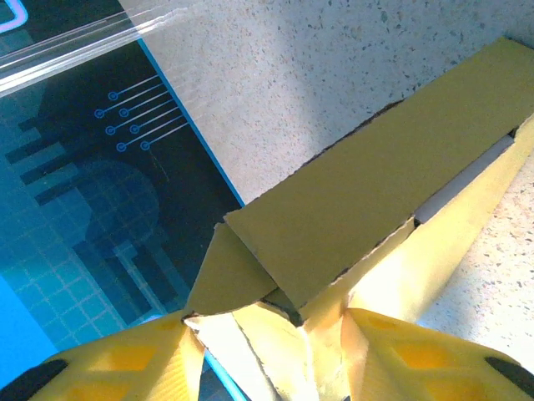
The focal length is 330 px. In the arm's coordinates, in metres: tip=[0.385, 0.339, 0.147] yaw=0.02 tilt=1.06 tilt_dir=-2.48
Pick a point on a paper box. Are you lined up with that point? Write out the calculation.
Paper box: at (370, 229)
Going straight down, the gripper lands at: (273, 325)
Offset right in the picture ≈ -0.001 m
Offset up in the picture ≈ 0.023 m
Picture right, in the arm's axes = (cos(yaw), sin(yaw)) = (cos(0.02), sin(0.02)) = (1.000, 0.020)
Picture up, in the arm's axes = (-sin(yaw), cos(yaw)) = (-0.020, 1.000)
Move = offset right × picture right + offset up × picture up = -0.001 × (1.000, 0.020) + 0.023 × (-0.020, 1.000) = (-0.001, 0.023) m
New position = tip + move = (0.385, 0.339) + (-0.001, 0.023) = (0.384, 0.362) m
Length of the move = √((-0.001)² + 0.023²) = 0.023 m
Lined up (within 0.02 m)? 0.023 ≥ 0.02, so no
